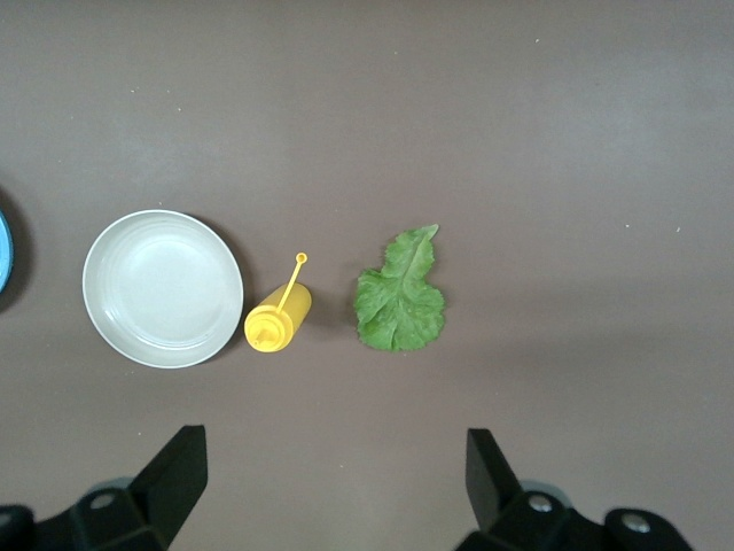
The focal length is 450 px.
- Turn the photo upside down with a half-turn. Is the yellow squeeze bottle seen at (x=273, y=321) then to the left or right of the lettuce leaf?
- right
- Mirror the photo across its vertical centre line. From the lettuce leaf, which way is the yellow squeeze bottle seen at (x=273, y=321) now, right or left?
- right
